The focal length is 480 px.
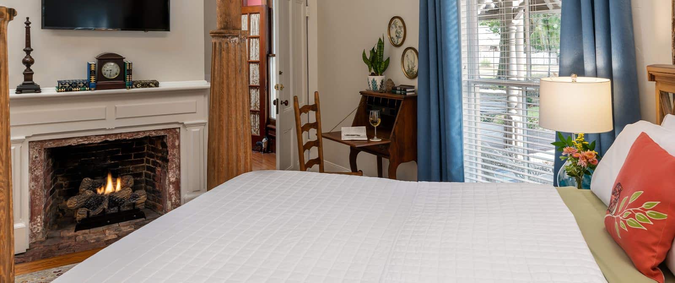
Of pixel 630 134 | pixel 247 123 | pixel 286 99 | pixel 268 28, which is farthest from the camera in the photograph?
pixel 268 28

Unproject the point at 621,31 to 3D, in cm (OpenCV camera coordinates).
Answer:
(134, -52, 228)

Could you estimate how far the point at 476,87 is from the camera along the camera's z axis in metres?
3.55

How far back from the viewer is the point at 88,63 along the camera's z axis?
11.4 feet

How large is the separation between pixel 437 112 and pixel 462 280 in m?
2.55

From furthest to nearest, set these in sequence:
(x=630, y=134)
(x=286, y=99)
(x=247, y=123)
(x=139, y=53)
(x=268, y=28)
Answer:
(x=268, y=28), (x=286, y=99), (x=139, y=53), (x=247, y=123), (x=630, y=134)

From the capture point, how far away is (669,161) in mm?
1252

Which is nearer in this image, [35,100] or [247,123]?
[247,123]

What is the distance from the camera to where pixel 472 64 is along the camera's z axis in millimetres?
3531

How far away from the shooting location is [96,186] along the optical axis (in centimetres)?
382

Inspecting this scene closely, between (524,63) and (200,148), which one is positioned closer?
(524,63)

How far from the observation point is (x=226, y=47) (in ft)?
6.86

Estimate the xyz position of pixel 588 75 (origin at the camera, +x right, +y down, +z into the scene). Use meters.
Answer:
(1.27, -0.33, 2.44)

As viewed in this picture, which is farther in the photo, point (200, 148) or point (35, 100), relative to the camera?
point (200, 148)

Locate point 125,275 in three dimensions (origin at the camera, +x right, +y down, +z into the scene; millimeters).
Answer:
(-514, 326, 1175)

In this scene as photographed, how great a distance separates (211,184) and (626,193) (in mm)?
1623

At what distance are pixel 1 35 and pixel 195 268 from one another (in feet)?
2.22

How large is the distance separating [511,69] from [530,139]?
1.58 ft

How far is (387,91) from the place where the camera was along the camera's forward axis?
4.00 m

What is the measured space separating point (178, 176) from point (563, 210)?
3.10 meters

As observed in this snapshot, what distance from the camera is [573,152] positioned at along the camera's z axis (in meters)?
2.25

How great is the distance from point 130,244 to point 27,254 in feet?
7.76

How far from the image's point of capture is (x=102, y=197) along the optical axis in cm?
379
